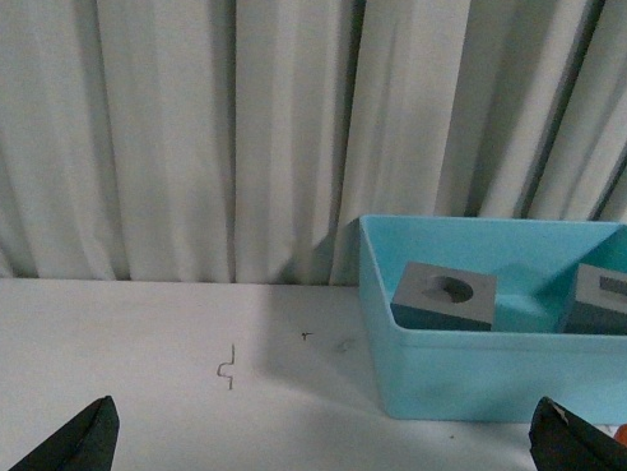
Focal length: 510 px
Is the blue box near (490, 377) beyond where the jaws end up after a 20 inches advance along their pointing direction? nope
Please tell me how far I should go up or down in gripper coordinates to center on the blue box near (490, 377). 7.8 inches down
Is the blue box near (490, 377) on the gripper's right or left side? right
